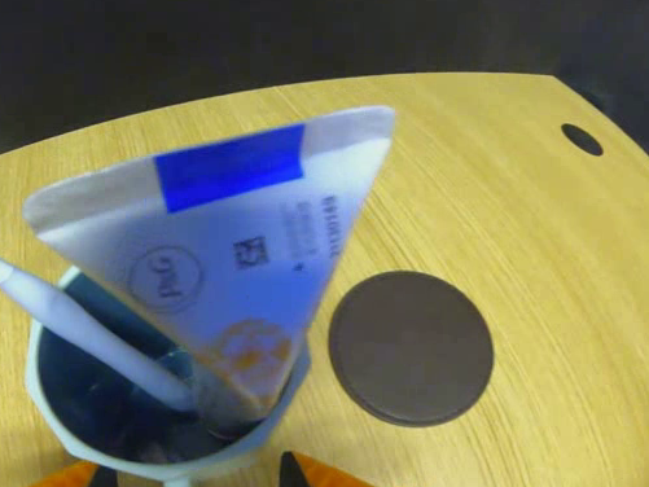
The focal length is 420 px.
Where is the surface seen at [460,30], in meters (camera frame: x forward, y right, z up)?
(0.382, 0.170, 0.259)

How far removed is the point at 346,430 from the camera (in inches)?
8.83

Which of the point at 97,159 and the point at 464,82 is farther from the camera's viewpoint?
the point at 464,82

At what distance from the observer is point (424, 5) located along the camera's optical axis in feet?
1.127

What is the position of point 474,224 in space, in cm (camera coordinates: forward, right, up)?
(33.5, 12.8, 2.0)

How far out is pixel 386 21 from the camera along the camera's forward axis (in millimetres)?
345

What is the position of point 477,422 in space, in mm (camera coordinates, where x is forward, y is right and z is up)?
(239, 110, -125)

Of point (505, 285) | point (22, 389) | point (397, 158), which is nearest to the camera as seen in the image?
point (22, 389)

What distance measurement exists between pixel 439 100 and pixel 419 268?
25.5cm

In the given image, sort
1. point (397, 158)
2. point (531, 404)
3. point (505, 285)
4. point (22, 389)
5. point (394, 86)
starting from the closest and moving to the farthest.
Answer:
point (22, 389) → point (531, 404) → point (505, 285) → point (397, 158) → point (394, 86)

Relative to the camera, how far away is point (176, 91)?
1.068 ft

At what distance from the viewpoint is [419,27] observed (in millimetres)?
367

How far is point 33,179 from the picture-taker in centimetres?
30.1

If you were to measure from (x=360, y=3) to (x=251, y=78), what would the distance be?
0.436ft

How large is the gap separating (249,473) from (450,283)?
0.199m

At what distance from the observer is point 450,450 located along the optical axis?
0.226 metres

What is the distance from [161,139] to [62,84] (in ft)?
0.357

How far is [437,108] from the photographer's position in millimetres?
428

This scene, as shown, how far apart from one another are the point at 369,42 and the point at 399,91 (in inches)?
3.31

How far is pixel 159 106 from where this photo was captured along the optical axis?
333 mm

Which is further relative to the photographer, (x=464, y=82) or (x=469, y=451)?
(x=464, y=82)

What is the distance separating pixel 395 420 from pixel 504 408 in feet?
0.276

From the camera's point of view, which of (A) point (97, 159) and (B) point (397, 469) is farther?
(A) point (97, 159)
